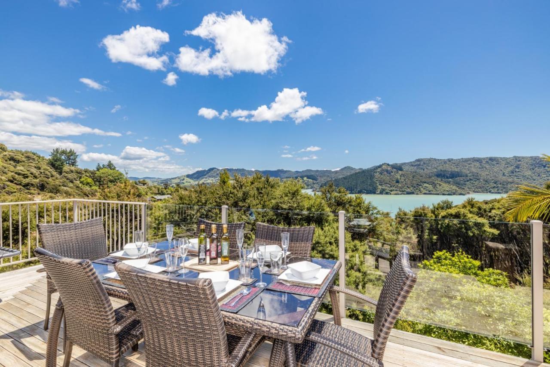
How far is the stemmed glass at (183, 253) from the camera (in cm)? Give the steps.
Opposite edges: (183, 237), (183, 273)
Real span ≈ 25.8 cm
Span in pixels = 273 - 237 = 36 px
Focal length ≈ 270 px
Depth = focal length · real span / span in pixels = 270 · 25.8 / 36 = 193.5 cm
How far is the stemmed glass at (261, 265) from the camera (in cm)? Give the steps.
Opposite edges: (261, 244), (261, 287)
Real span ≈ 27.6 cm
Span in pixels = 287 - 244 = 43 px
Depth = focal length · real span / span in pixels = 270 · 27.6 / 43 = 173.3 cm
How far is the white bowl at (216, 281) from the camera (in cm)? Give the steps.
Opposite edges: (198, 277), (229, 277)
Real span ≈ 18.7 cm
Span in pixels = 229 - 198 = 31 px
Depth = focal length · real span / span in pixels = 270 · 18.7 / 31 = 162.9 cm
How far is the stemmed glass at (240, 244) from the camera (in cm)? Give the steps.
Opposite edges: (239, 229), (239, 260)
Real span ≈ 24.2 cm
Span in pixels = 260 - 229 = 31 px
Depth = focal length · real span / span in pixels = 270 · 24.2 / 31 = 210.8 cm
